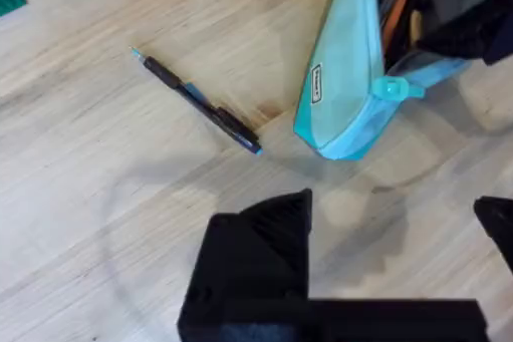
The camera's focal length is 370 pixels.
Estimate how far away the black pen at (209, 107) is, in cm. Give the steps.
Actual size ≈ 14.6 cm
Edge pixels: (135, 48), (261, 149)
Size in pixels = √((261 − 135)² + (149 − 48)²) = 161 px
Depth = focal length × actual size ÷ size in pixels = 370 × 14.6 ÷ 161 = 33.6 cm
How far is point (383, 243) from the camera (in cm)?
37.3
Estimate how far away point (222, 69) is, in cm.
34.9
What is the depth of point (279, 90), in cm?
35.9
